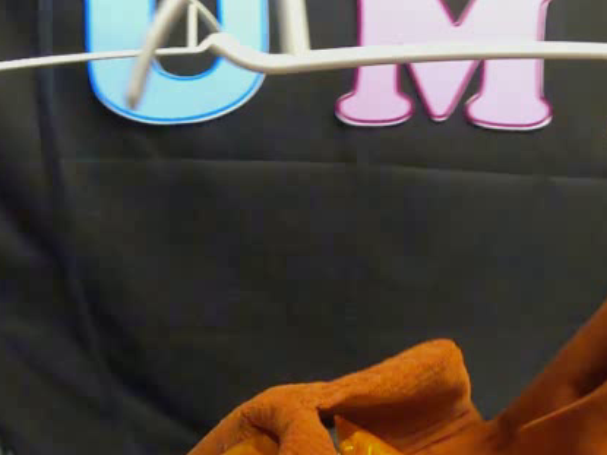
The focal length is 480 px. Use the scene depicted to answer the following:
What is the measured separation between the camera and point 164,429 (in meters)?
0.911

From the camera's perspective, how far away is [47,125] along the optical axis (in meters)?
0.452

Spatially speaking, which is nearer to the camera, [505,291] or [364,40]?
[364,40]

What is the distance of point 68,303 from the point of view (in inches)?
31.52

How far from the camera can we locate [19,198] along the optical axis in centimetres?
71.0

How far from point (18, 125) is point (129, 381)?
58.9 cm

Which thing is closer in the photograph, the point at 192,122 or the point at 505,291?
the point at 192,122

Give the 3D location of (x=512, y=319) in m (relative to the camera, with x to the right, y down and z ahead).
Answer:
(0.402, 0.206, 0.823)

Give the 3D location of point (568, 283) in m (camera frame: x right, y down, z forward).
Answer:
(0.512, 0.129, 0.798)

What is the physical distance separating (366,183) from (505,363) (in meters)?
0.544

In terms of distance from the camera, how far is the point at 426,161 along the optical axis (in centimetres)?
68.7

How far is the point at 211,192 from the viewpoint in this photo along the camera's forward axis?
69.7 cm

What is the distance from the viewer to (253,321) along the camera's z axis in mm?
792

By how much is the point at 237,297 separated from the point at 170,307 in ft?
0.402

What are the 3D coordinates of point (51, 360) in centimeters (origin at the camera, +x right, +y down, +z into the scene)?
(-52.9, 32.6, 84.9)

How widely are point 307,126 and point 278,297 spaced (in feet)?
1.060

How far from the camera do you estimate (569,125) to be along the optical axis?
671mm

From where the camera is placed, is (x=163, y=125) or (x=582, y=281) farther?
(x=582, y=281)

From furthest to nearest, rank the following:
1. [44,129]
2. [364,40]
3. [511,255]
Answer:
[511,255]
[364,40]
[44,129]

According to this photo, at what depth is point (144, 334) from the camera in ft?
2.626

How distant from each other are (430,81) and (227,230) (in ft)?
1.324

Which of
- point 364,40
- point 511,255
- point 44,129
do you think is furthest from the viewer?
point 511,255

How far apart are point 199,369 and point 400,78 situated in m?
0.678
